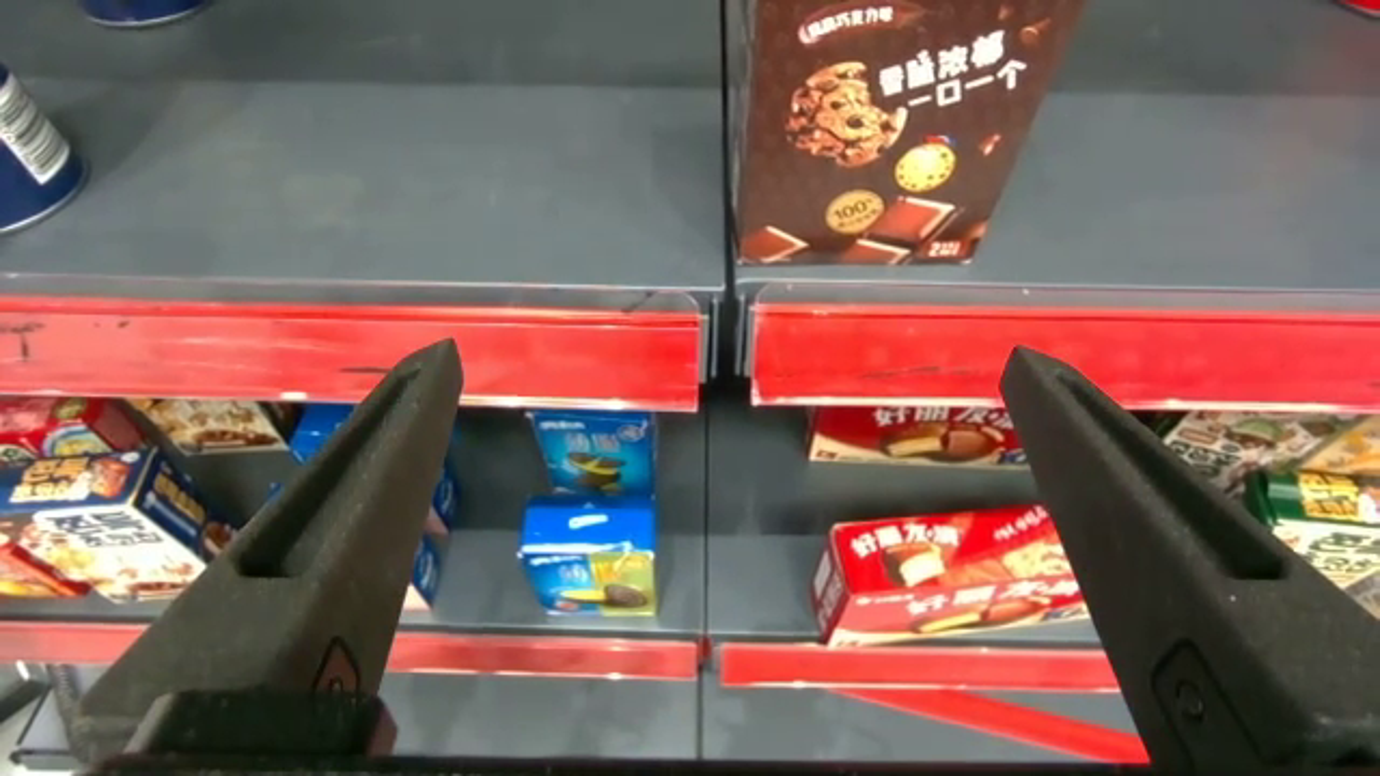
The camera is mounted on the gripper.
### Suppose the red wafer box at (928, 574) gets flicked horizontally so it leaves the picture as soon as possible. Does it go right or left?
Right

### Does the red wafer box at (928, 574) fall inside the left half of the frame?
No

